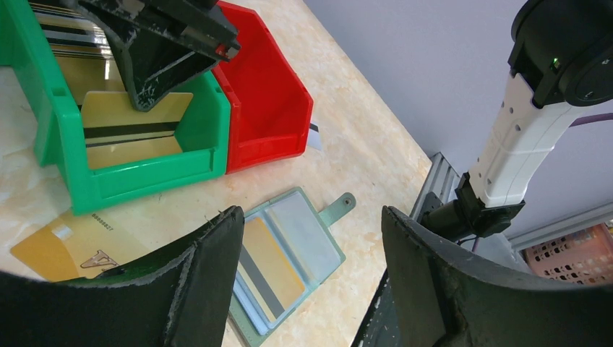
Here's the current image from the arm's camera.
Prompt: Give the depth of the red bin at (267, 101) relative to the camera. No need to be exact. Use a full sentence.
Response: The image puts the red bin at (267, 101) at a depth of 37 centimeters.

Prompt: Which object, the loose gold card at (65, 242) or the grey-green card holder at (291, 250), has more distance to the camera? Use a full sentence.
Response: In terms of distance to the camera, between the loose gold card at (65, 242) and the grey-green card holder at (291, 250) the larger belongs to the grey-green card holder.

Prompt: Depth-wise, which is further back, the surface at (390, 110) or the green bin at (144, 176)? Use a full sentence.
Response: Between the surface at (390, 110) and the green bin at (144, 176), the more distant from the lens is the surface at (390, 110).

